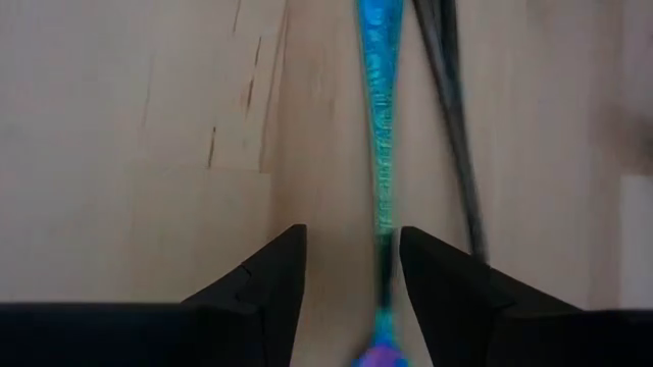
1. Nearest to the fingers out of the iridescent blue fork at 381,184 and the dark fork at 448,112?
the iridescent blue fork
